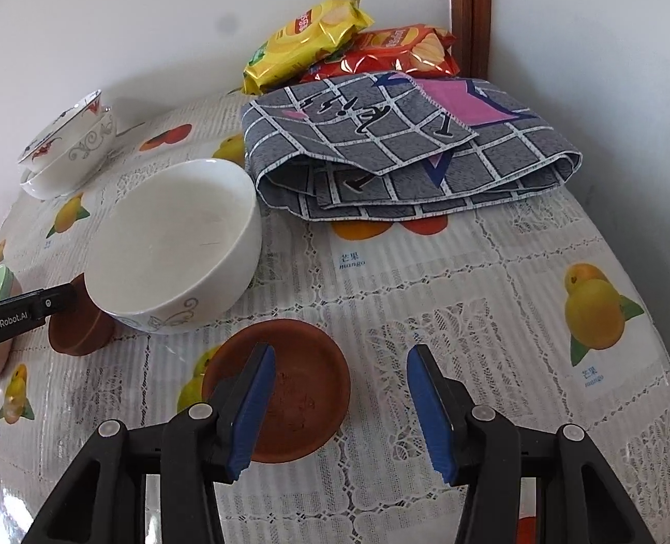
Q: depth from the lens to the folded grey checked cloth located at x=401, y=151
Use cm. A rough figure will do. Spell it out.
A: twenty-three centimetres
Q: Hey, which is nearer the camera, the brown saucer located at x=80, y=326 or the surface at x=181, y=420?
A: the surface at x=181, y=420
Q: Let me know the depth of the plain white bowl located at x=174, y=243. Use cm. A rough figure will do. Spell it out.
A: twenty-three centimetres
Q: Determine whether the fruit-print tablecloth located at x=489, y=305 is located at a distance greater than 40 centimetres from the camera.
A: no
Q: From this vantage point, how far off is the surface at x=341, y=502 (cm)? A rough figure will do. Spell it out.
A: thirteen centimetres
